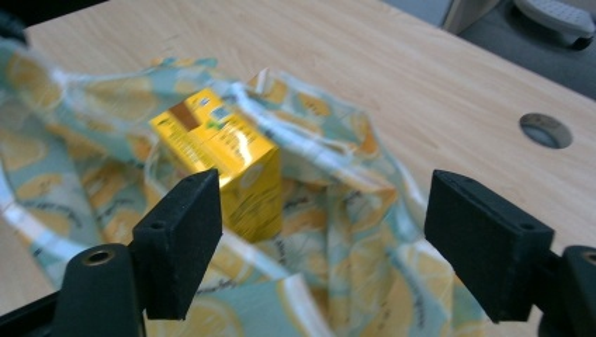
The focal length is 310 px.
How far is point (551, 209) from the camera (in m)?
0.26
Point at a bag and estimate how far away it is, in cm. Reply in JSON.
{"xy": [352, 232], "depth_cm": 21.5}
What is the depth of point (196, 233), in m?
0.08
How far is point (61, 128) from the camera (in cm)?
21.2
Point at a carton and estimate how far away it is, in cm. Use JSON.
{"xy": [225, 150], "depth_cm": 15.4}
